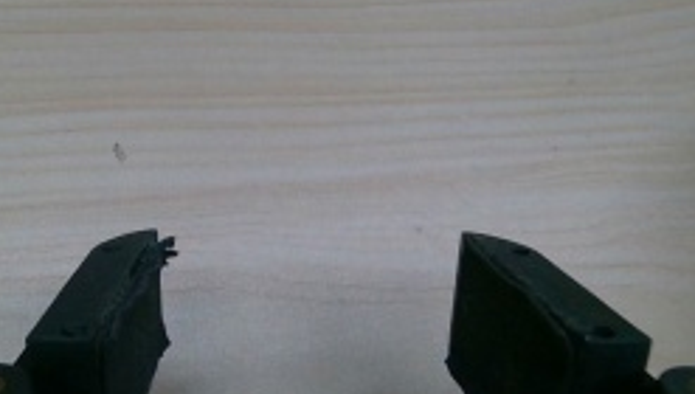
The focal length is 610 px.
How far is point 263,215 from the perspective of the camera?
13.7 cm

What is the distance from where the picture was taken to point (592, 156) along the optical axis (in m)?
0.167

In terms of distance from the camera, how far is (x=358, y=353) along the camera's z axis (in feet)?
0.397

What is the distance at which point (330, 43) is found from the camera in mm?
175

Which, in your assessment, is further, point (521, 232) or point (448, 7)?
point (448, 7)

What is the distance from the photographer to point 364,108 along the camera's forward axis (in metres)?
0.163

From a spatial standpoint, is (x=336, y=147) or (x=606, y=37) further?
(x=606, y=37)

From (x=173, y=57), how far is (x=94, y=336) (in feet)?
0.362

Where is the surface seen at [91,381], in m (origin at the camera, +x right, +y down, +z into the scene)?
(-0.030, 0.021, 0.066)

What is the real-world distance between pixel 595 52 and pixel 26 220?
0.163 meters

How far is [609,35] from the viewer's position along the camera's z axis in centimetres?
20.0

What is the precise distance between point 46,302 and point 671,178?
152 mm

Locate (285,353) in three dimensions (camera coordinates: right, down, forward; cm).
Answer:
(-1.2, 3.1, 11.8)

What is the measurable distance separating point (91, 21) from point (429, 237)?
4.27 inches

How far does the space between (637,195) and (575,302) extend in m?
0.091

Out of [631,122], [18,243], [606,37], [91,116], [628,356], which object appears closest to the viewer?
[628,356]

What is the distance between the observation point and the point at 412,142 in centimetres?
15.8

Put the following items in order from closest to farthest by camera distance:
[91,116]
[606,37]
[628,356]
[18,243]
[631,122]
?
1. [628,356]
2. [18,243]
3. [91,116]
4. [631,122]
5. [606,37]

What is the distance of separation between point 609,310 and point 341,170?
79 millimetres

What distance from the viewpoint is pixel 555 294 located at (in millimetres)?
83

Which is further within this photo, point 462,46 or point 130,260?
point 462,46

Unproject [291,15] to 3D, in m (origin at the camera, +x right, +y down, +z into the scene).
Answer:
(-0.017, -0.052, 0.180)

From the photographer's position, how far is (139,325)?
0.266 feet
